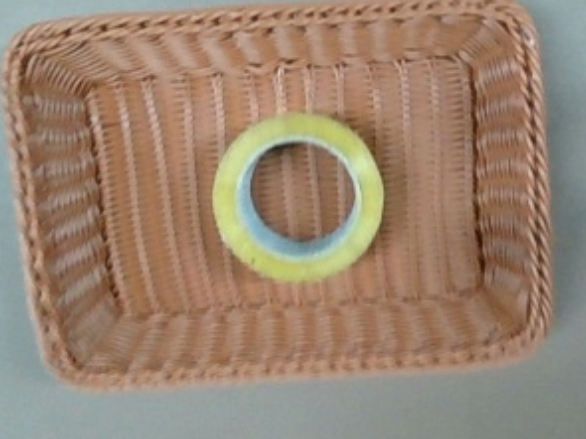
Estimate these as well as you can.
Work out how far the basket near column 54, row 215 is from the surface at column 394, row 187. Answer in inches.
9.3 in.

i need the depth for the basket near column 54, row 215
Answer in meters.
0.537 m.

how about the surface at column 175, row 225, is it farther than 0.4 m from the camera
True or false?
True.

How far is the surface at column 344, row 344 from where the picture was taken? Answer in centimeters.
53.7 cm.

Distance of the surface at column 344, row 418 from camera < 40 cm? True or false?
False.

